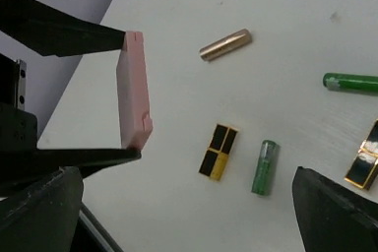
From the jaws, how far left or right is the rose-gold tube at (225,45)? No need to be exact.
right: 6 cm
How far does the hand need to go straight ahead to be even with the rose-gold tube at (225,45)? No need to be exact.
37 cm
